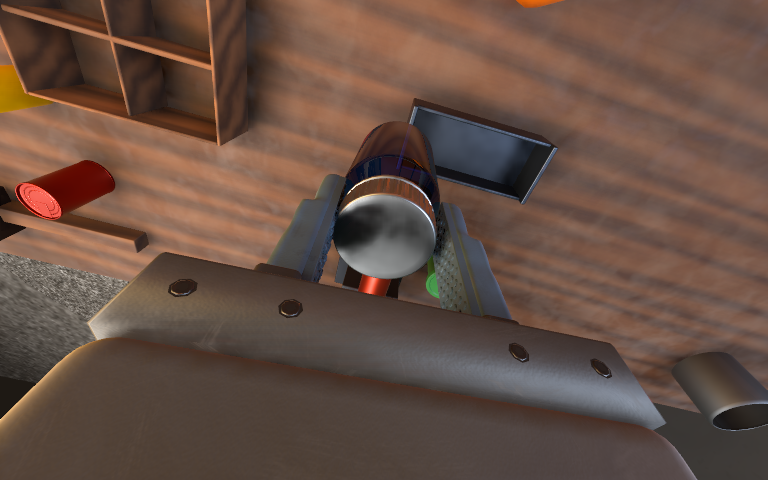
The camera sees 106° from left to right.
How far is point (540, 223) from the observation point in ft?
1.526

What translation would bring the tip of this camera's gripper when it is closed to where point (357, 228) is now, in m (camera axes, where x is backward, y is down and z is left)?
(0.032, 0.013, 0.014)

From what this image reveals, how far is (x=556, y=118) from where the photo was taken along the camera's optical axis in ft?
1.239

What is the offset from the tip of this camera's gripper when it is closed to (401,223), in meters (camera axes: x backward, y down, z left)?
(0.035, 0.011, -0.004)

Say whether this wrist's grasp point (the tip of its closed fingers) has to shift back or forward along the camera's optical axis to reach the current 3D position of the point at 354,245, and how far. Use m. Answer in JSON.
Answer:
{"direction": "back", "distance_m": 0.027}

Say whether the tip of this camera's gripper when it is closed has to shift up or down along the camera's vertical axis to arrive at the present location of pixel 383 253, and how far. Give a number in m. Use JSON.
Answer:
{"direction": "down", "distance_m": 0.024}

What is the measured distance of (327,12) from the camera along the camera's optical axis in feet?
1.099

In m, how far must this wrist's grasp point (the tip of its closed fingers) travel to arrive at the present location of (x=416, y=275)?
0.409

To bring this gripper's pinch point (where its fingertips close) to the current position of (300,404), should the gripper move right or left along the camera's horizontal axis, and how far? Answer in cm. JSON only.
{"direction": "left", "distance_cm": 1.6}

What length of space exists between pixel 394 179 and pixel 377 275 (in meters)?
0.044

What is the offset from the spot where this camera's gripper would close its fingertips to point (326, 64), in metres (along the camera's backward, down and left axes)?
(-0.213, -0.202, 0.075)

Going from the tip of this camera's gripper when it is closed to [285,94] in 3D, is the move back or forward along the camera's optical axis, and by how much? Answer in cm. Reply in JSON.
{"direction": "forward", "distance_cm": 23.6}

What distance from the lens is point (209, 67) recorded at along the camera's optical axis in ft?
1.039

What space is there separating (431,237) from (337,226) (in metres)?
0.039

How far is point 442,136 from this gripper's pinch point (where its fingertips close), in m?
0.282

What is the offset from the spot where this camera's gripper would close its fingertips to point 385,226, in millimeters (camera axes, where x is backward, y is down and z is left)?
(33, 12, 3)

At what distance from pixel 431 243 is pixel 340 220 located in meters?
0.039

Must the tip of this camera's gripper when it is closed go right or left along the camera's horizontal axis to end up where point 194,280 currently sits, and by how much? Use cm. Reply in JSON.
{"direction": "left", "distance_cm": 4.1}

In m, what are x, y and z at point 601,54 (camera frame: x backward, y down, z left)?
(-0.336, -0.214, -0.251)

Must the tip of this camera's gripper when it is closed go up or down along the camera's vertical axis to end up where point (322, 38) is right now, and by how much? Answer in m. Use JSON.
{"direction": "up", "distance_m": 0.224}
